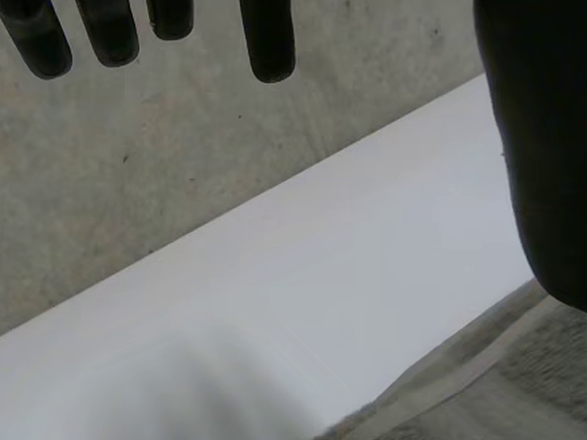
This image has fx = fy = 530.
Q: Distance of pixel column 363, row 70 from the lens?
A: 0.627m
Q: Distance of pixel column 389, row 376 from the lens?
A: 0.277m
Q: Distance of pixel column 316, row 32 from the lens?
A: 0.591m
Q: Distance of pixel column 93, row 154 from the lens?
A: 0.501m
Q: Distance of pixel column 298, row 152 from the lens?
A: 0.603m
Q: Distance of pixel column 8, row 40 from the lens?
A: 0.453m
